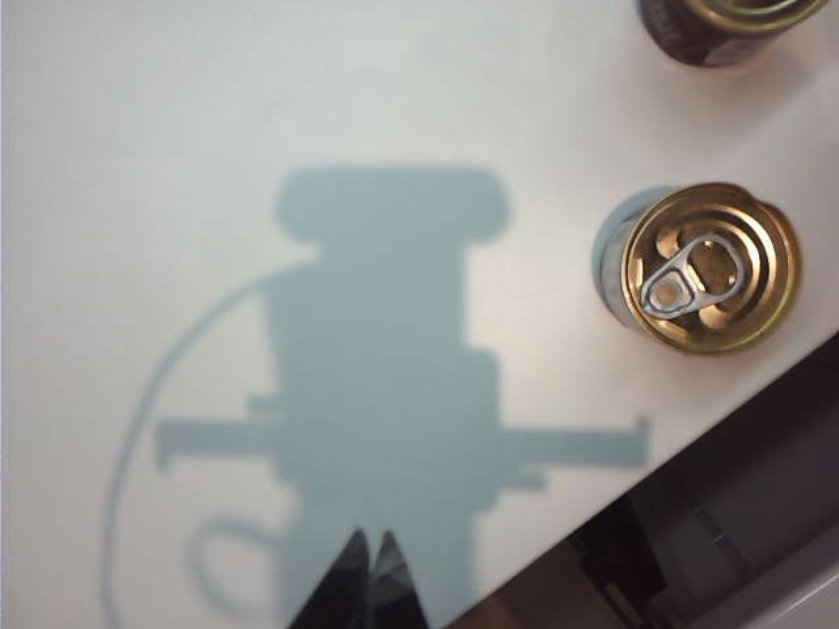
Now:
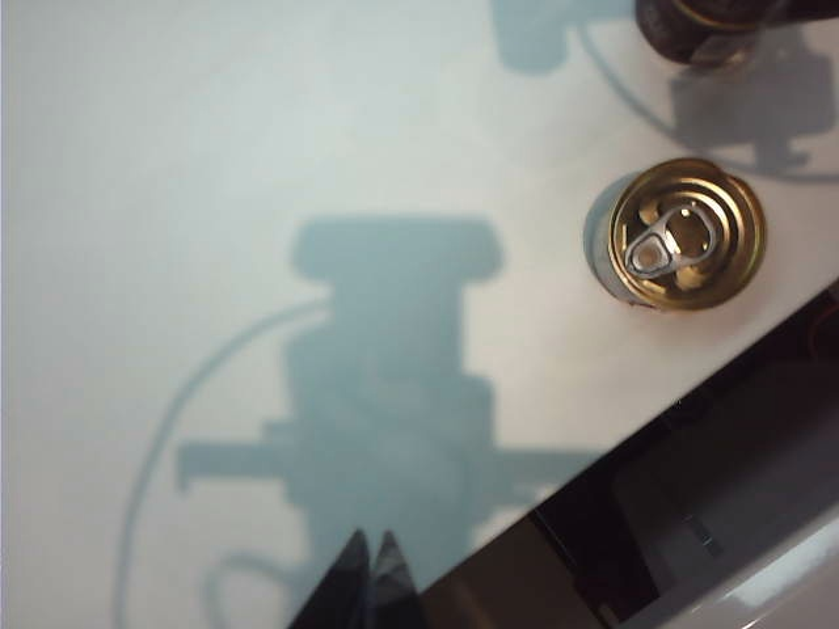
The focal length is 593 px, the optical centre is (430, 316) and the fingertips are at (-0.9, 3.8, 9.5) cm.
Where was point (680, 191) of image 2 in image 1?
[703, 219]
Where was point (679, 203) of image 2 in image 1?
[702, 233]
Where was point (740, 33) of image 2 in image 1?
[761, 36]
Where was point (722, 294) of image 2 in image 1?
[748, 337]
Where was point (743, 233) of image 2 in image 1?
[775, 268]
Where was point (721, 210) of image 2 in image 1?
[750, 241]
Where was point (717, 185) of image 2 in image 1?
[746, 213]
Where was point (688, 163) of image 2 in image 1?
[713, 188]
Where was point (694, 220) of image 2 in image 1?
[719, 251]
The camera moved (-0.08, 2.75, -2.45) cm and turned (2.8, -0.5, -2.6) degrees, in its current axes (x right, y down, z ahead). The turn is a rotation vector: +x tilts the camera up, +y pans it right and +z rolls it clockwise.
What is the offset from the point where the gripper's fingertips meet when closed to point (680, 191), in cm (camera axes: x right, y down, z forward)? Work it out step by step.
Same point in image 1: (703, 219)
Lens distortion: small
Corrected for the turn = (703, 219) rotated by (-2.8, 0.5, 2.6) degrees = (711, 261)
Parallax in y = 261 - 191 = 70 px
Pixels from centre = 261 - 316 = -55 px
Depth = (focal length * move down - pixels from centre * move ahead) / parallax = (593 * 2.75 - (-55) * (-2.45)) / 70 = (1630.75 - 134.75) / 70 = 1496 / 70 = 21.4 cm
Right of the camera = (x - centre x) * depth / focal length = (680 - 430) * 21.4 / 593 = 9.0 cm
Down from the camera = (y - centre y) * depth / focal length = (191 - 316) * 21.4 / 593 = -4.5 cm
Offset = (right, down, depth) - fingertips = (9.0, -4.5, 21.4) - (-0.9, 3.8, 9.5) = (9.9, -8.3, 11.9) cm
Between the fingers? no
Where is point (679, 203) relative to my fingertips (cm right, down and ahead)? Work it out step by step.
Same point in image 1: (702, 233)
Lens distortion: small
Corrected for the turn = (702, 233) rotated by (-2.8, 0.5, 2.6) degrees = (710, 275)
Parallax in y = 275 - 203 = 72 px
Pixels from centre = 275 - 316 = -41 px
Depth = (focal length * move down - pixels from centre * move ahead) / parallax = (593 * 2.75 - (-41) * (-2.45)) / 72 = (1630.75 - 100.45) / 72 = 1530.3 / 72 = 21.3 cm
Right of the camera = (x - centre x) * depth / focal length = (679 - 430) * 21.3 / 593 = 8.9 cm
Down from the camera = (y - centre y) * depth / focal length = (203 - 316) * 21.3 / 593 = -4.1 cm
Offset = (right, down, depth) - fingertips = (8.9, -4.1, 21.3) - (-0.9, 3.8, 9.5) = (9.8, -7.9, 11.8) cm
Between the fingers? no
